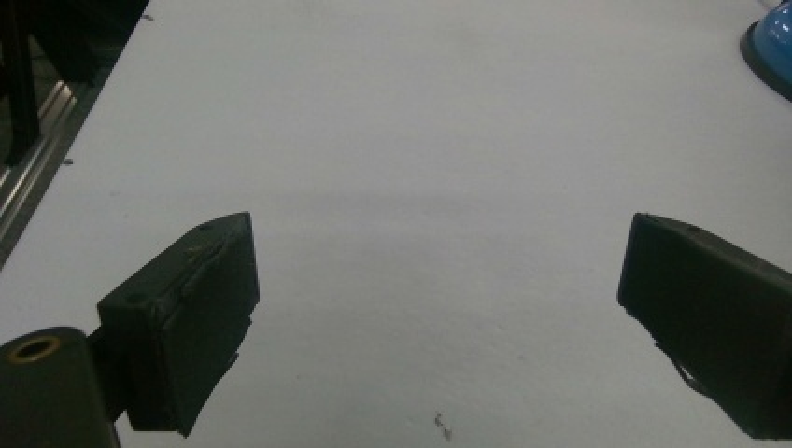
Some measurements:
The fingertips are 0.043 m off the work surface.
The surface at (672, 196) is 0.000 m above the work surface.
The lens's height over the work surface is 0.135 m.
